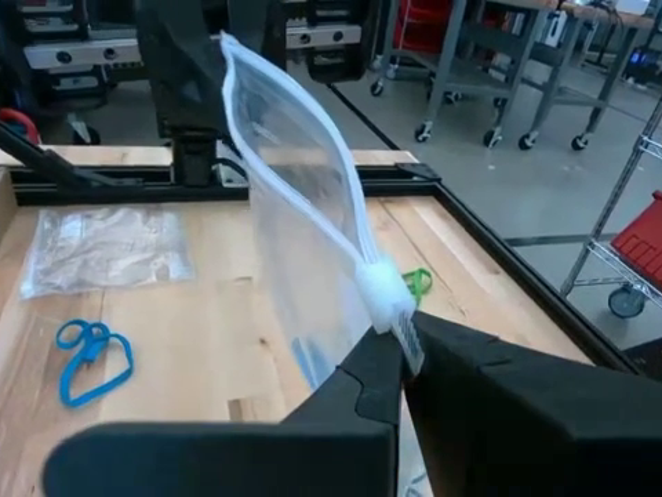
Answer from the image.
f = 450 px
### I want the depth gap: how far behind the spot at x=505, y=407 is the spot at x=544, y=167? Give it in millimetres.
2976 mm

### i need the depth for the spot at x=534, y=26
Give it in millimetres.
2955 mm

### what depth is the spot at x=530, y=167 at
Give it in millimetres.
2994 mm

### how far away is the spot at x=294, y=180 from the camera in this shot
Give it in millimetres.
143 mm

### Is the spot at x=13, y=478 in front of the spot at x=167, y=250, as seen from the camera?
yes

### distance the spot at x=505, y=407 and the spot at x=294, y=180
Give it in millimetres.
102 mm

